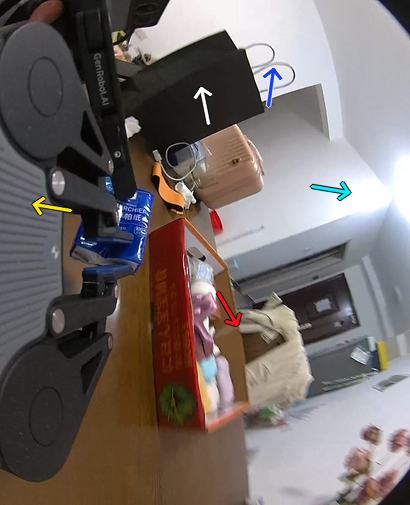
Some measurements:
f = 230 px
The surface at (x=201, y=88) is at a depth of 44 cm.
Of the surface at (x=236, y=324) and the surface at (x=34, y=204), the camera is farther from the surface at (x=236, y=324).
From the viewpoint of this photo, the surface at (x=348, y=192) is 243 cm away.
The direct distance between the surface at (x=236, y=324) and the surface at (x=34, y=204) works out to 51 cm.
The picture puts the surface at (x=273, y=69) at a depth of 197 cm.
